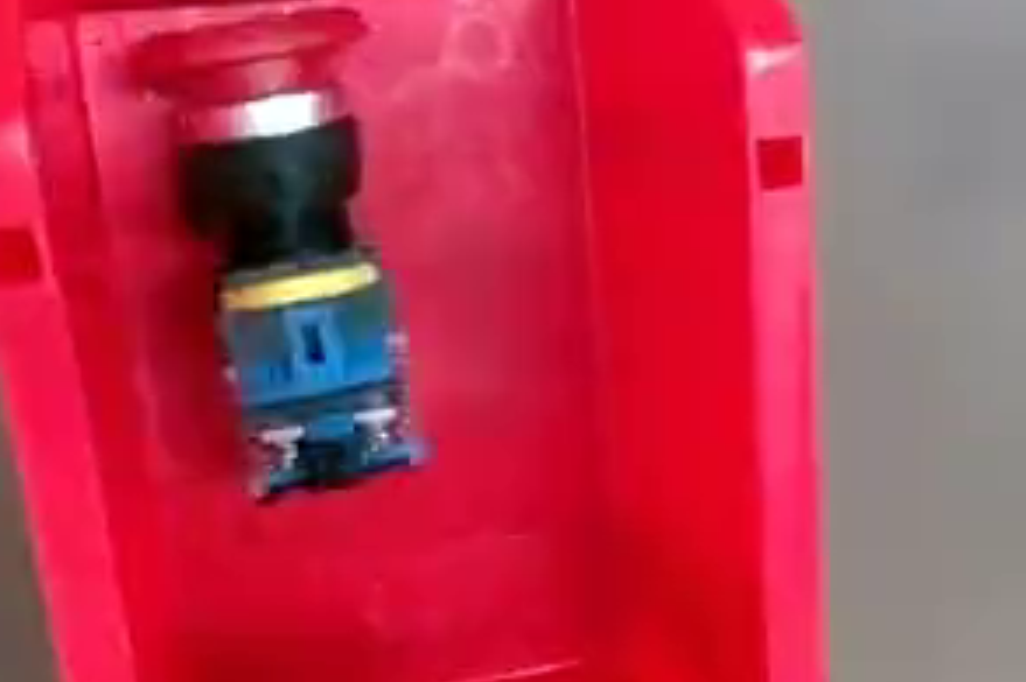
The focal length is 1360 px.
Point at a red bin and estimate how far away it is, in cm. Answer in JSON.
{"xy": [705, 414], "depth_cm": 21.5}
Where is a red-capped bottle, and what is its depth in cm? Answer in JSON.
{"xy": [288, 288], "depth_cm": 21.9}
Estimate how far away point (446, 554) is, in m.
0.27
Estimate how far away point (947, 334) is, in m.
0.29
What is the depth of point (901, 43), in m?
0.27
